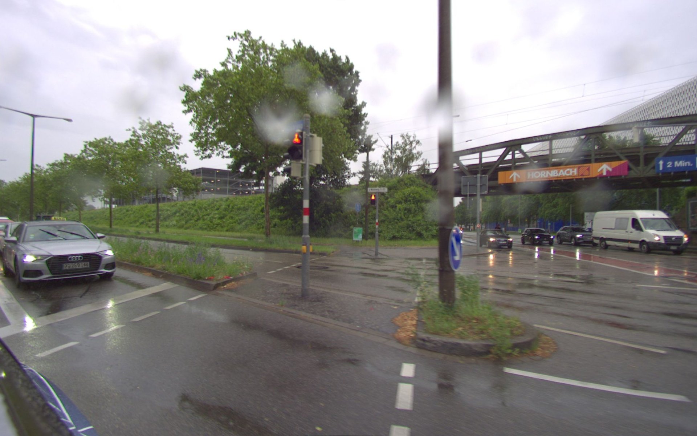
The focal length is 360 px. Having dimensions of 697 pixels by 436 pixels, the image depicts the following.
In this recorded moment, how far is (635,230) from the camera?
2216 cm

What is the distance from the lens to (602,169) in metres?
26.7

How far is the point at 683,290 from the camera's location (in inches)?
353

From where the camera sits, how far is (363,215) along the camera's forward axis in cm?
3441

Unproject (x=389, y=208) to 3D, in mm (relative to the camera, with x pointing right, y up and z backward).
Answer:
(4225, 714, -32982)

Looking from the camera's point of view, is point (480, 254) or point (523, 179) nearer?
point (480, 254)

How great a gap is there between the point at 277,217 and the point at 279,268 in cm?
3288

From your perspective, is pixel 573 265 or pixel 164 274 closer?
pixel 164 274

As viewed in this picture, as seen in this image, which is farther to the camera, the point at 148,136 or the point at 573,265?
the point at 148,136

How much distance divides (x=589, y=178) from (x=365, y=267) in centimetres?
2329

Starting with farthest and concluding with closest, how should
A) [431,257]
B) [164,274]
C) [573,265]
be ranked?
1. [431,257]
2. [573,265]
3. [164,274]

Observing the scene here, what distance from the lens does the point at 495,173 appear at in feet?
109

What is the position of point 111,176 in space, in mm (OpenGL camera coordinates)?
(-28246, 4784, -44197)

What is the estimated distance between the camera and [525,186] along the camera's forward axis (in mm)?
33181

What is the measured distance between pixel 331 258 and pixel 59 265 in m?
10.9

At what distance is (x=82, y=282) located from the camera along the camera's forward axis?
8341 millimetres

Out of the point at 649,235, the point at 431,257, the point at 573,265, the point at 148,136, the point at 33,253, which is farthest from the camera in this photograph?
the point at 148,136

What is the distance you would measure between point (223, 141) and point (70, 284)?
14.7m

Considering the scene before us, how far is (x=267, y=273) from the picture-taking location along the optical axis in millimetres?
10887

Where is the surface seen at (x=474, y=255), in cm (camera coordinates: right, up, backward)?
(704, -199, -1938)

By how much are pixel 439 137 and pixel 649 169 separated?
28.4 meters

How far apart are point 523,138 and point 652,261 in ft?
44.8

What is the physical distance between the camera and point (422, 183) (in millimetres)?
36163
